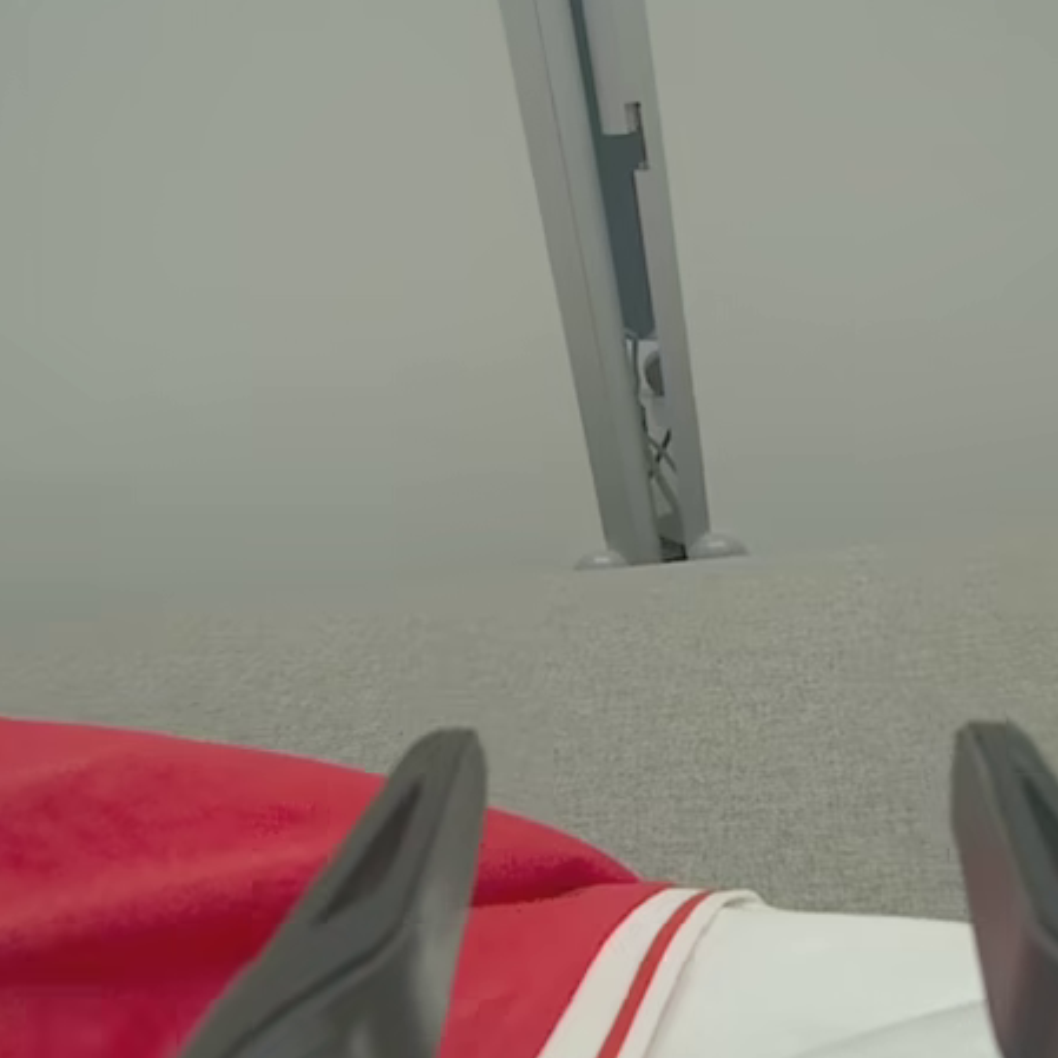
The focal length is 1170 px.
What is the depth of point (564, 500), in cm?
75.6
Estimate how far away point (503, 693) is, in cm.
37.5
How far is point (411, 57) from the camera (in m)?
0.62
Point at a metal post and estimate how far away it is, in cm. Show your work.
Position in the image: (571, 144)
Endpoints: (528, 147), (653, 126)
Size in pixels = √((653 - 528)² + (147 - 126)²) = 127 px
Physical size ≈ 7.0 cm
Depth = focal length × physical size / size in pixels = 1170 × 7.0 / 127 = 64.5 cm
